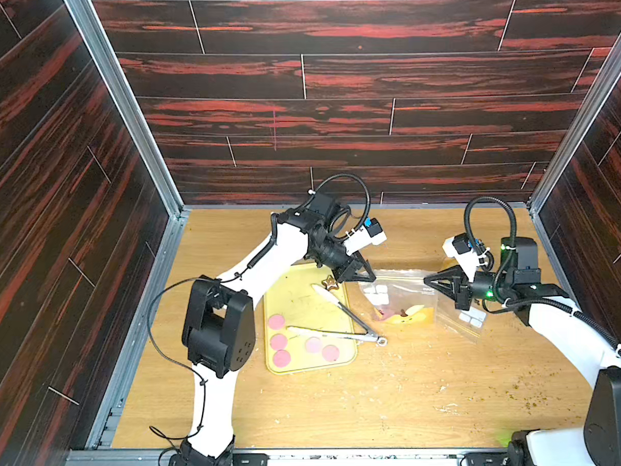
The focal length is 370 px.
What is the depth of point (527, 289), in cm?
64.6
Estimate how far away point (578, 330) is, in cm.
53.2
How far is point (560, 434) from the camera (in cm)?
57.3
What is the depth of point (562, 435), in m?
0.569
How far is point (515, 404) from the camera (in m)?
0.839
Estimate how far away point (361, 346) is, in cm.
91.4
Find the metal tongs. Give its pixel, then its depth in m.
(366, 335), 0.912 m
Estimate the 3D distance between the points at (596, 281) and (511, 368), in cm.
33.1
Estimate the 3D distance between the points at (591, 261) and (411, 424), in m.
0.638
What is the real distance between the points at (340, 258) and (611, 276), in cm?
66.9
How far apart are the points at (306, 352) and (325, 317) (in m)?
0.104
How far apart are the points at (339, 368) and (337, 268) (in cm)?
26.4
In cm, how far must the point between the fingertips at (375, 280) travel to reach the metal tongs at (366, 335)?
15.5
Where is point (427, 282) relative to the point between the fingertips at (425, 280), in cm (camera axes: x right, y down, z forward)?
0.3, 0.3, -0.5
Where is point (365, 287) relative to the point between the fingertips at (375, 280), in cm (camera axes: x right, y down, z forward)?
-2.2, 1.7, 0.3
